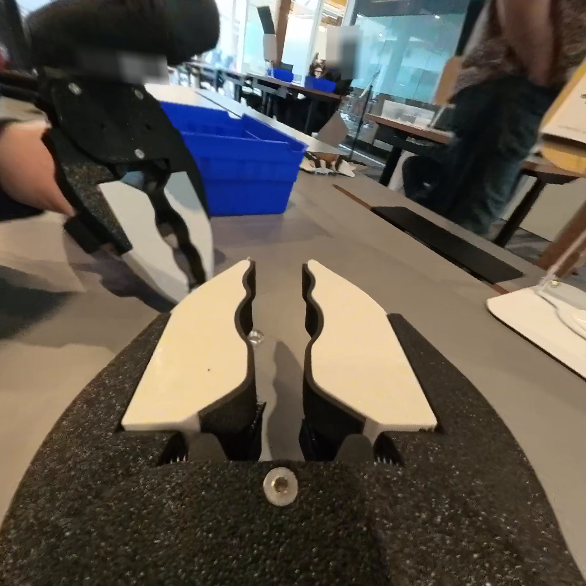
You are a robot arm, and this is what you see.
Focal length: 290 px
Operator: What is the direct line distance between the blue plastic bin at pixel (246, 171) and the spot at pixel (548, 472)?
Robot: I'd say 386 mm.
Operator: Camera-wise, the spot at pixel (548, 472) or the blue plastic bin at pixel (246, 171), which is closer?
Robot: The spot at pixel (548, 472) is closest.
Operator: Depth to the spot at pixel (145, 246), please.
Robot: 179 mm or so.
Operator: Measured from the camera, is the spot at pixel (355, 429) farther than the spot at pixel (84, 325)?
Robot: no
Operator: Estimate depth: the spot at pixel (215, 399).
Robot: About 66 mm from the camera.
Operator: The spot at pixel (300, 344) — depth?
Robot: Roughly 235 mm from the viewpoint.
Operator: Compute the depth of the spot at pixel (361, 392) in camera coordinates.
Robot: Roughly 69 mm.
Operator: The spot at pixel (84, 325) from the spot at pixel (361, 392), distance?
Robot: Around 213 mm.
